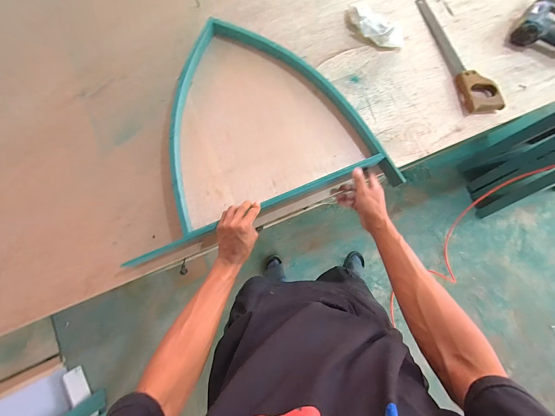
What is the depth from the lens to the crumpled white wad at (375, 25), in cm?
67.0
